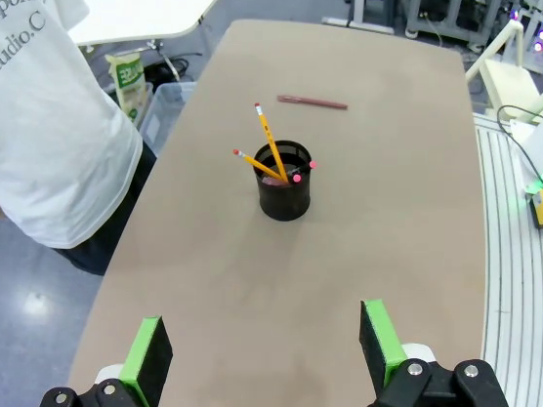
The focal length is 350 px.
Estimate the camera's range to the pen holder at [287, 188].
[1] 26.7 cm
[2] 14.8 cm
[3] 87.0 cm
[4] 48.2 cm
[4] 48.2 cm
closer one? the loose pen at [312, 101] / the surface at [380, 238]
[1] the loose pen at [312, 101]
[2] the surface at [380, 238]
[2] the surface at [380, 238]
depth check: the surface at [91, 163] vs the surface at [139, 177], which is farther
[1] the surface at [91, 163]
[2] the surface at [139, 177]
[2] the surface at [139, 177]
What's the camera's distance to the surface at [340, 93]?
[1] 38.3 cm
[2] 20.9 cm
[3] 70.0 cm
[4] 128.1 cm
[3] 70.0 cm
